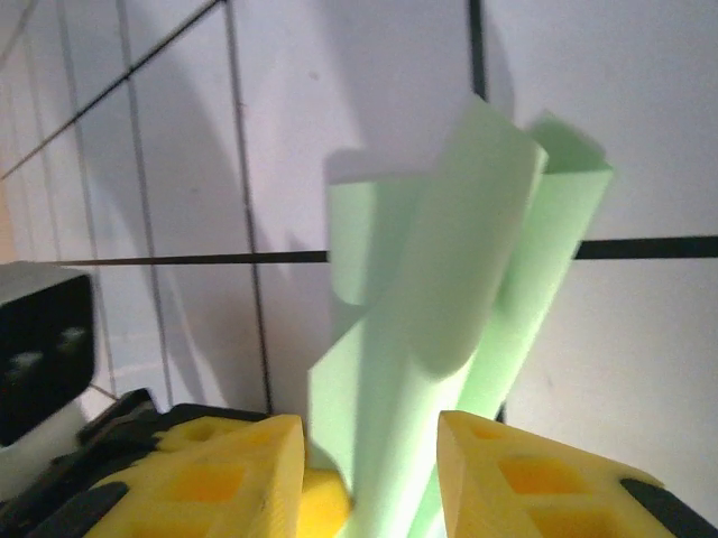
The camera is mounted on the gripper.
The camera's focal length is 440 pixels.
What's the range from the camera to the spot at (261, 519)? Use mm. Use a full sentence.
In this image, the depth of the spot at (261, 519) is roughly 67 mm.

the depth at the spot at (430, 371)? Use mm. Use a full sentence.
The z-distance from the camera to the spot at (430, 371) is 116 mm.

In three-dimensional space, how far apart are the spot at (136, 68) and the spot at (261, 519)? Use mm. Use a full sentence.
The vector from the spot at (136, 68) to the spot at (261, 519) has a length of 238 mm.

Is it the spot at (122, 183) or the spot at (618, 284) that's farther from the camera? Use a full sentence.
Between the spot at (122, 183) and the spot at (618, 284), the greater distance from the camera belongs to the spot at (122, 183).

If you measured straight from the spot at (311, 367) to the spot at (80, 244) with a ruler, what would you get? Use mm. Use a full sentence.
As the crow flies, the spot at (311, 367) to the spot at (80, 244) is 267 mm.

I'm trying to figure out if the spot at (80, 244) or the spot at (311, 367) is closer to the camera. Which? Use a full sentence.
Between the spot at (80, 244) and the spot at (311, 367), the one closer to the camera is the spot at (311, 367).

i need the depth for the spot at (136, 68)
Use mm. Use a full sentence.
From the viewpoint of this photo, the spot at (136, 68) is 227 mm away.

